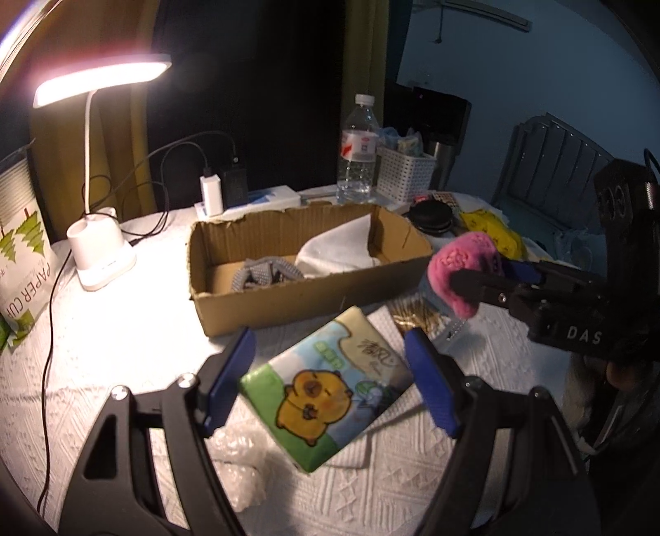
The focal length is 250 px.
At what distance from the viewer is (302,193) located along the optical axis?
513 millimetres

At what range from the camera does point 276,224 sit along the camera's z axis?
0.313 m

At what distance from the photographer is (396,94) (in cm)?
138.4

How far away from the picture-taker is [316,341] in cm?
9.9

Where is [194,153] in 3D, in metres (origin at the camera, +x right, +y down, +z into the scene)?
(-0.427, -0.358, 0.666)

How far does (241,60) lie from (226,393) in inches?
35.52

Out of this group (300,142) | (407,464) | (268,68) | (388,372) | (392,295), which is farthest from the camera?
(300,142)

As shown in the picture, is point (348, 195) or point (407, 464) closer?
point (407, 464)

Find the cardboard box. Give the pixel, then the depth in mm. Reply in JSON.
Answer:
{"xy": [289, 297], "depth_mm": 220}

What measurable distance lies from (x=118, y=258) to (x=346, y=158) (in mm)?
410

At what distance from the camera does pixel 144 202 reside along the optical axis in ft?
1.521

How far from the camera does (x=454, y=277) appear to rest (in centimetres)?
15.2

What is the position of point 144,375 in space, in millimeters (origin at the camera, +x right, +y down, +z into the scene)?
(-174, 104, 175)

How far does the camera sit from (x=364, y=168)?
42.4cm

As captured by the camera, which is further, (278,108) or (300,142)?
(300,142)

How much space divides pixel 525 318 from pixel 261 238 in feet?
0.957

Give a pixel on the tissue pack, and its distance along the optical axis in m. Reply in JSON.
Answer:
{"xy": [326, 388], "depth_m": 0.087}

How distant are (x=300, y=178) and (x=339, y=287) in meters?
0.893

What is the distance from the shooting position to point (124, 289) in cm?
25.0
